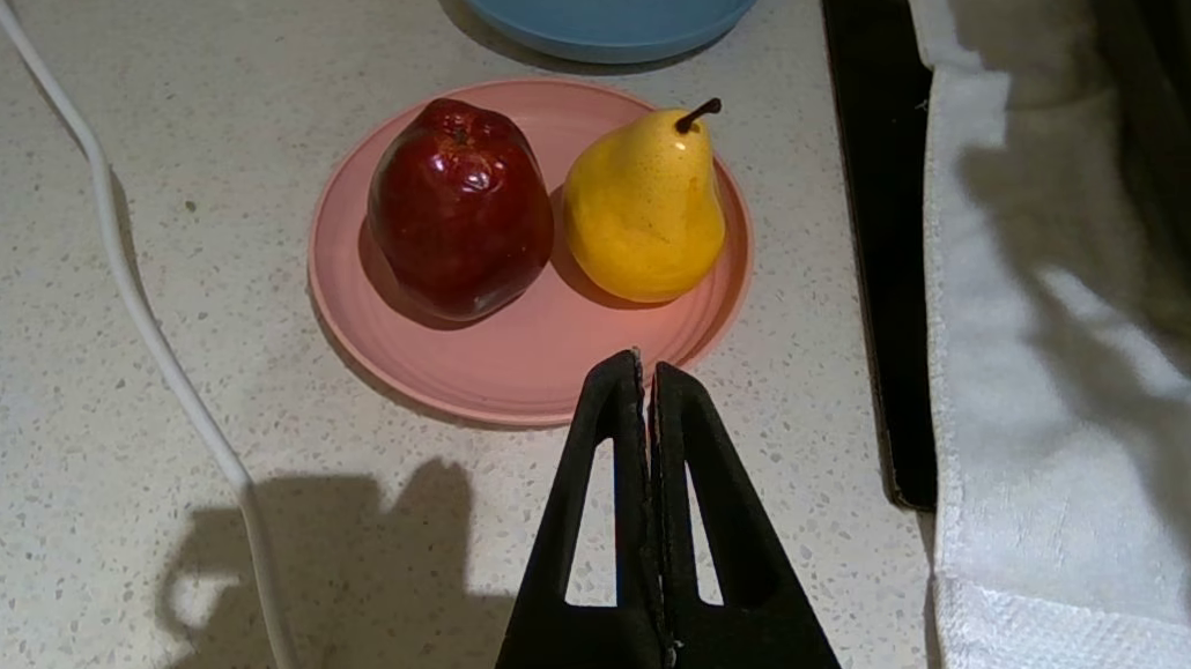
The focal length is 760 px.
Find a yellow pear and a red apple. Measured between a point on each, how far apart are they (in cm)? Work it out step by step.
Yellow pear: at (641, 206), depth ≈ 29.2 cm
Red apple: at (456, 198), depth ≈ 27.2 cm
Difference in the image plane ≈ 6.9 cm
Depth difference = 29.2 - 27.2 = 2.0 cm
Straight-line distance = sqrt(difference in the image plane^2 + depth difference^2) = sqrt(6.9^2 + 2.0^2) = 7.2 cm
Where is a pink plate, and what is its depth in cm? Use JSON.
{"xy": [497, 371], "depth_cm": 32.4}
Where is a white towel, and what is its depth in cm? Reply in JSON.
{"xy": [1119, 558], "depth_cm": 29.2}
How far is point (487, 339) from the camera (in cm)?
33.1
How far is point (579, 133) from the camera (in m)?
0.388
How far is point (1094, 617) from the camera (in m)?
0.283
